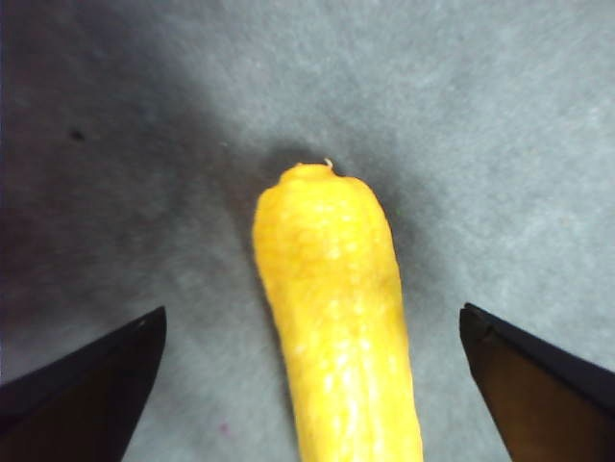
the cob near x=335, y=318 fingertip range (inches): 0.4
